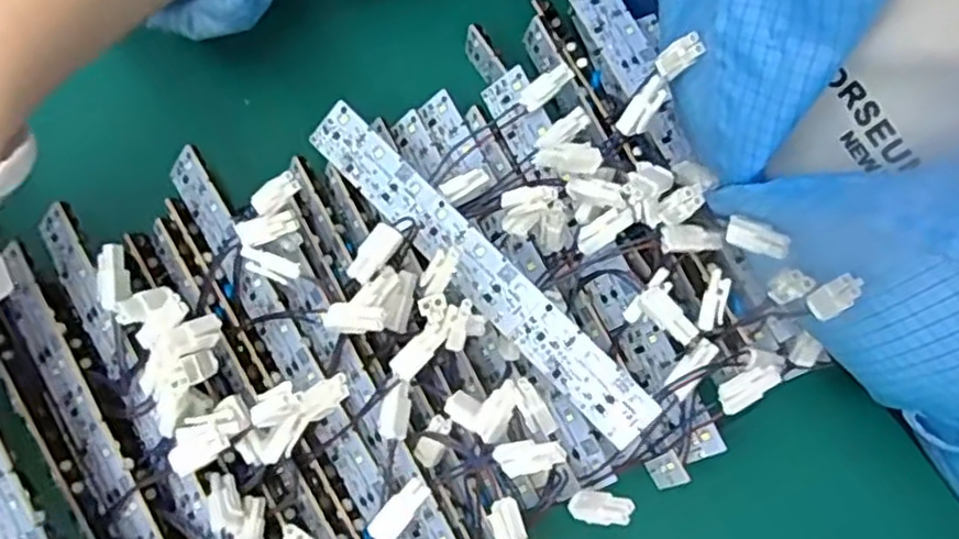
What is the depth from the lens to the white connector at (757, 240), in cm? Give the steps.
Edge pixels: (726, 227), (789, 248)
True size parallel to the image plane ≈ 2.4 cm
Size in the image = √((789 − 726)² + (248 − 227)²) = 66 px
Focal length ≈ 760 px
Distance from the camera = focal length × true size / size in the image = 760 × 2.4 / 66 = 27.6 cm
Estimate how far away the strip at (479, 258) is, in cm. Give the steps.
Edge pixels: (325, 116), (641, 432)
True size parallel to the image plane ≈ 18.9 cm
Size in the image = √((641 − 325)² + (432 − 116)²) = 447 px
Distance from the camera = focal length × true size / size in the image = 760 × 18.9 / 447 = 32.1 cm
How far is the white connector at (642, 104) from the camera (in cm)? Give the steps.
Edge pixels: (664, 78), (622, 135)
True size parallel to the image plane ≈ 2.8 cm
Size in the image = √((664 − 622)² + (135 − 78)²) = 71 px
Distance from the camera = focal length × true size / size in the image = 760 × 2.8 / 71 = 30.0 cm
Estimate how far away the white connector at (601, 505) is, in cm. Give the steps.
Edge pixels: (568, 502), (633, 513)
True size parallel to the image plane ≈ 2.5 cm
Size in the image = √((633 − 568)² + (513 − 502)²) = 66 px
Distance from the camera = focal length × true size / size in the image = 760 × 2.5 / 66 = 28.8 cm
